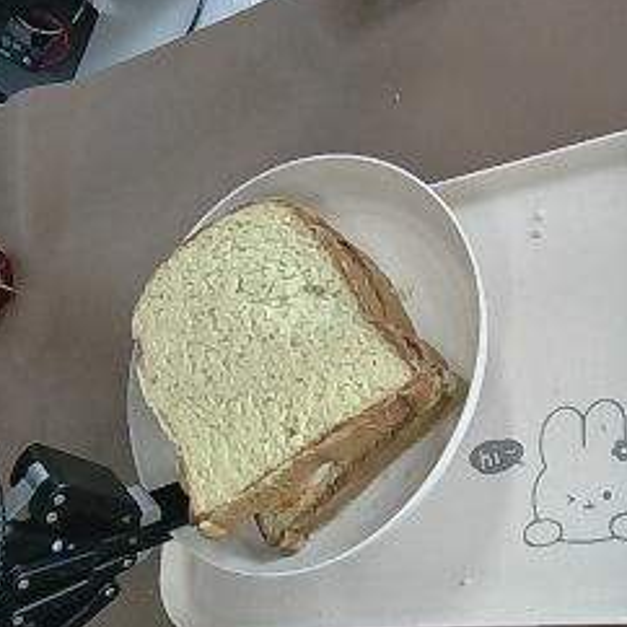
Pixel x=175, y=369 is 9.1 centimetres above the tabletop.
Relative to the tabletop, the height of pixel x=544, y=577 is 0.0 centimetres.
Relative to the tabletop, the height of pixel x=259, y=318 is 8.7 centimetres.
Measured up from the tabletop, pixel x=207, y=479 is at 8.5 centimetres.
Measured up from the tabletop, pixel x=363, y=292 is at 6.8 centimetres.
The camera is 47.1 centimetres above the tabletop.
